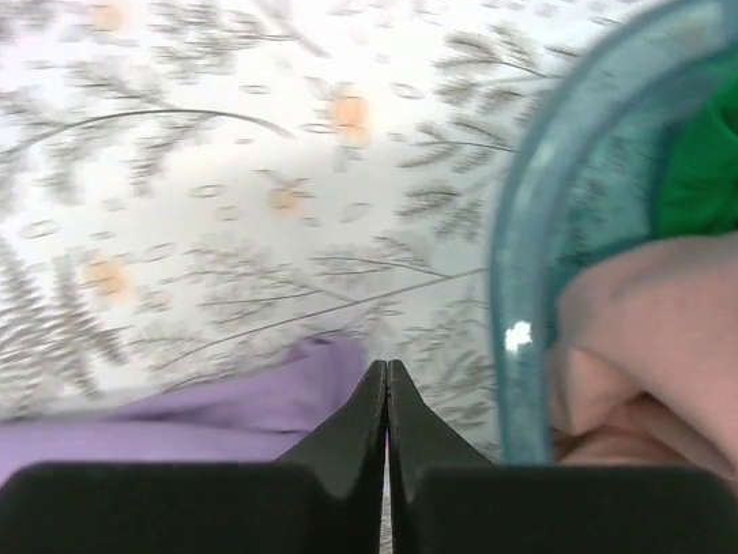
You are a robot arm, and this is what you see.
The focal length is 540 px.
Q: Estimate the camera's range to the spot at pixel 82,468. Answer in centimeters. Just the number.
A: 3
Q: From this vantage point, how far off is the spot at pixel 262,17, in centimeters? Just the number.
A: 20
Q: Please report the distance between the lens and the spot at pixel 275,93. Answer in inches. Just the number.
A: 8
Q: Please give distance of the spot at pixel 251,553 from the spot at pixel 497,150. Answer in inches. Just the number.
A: 8
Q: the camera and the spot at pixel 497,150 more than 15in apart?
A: no
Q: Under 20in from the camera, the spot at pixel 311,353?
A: yes
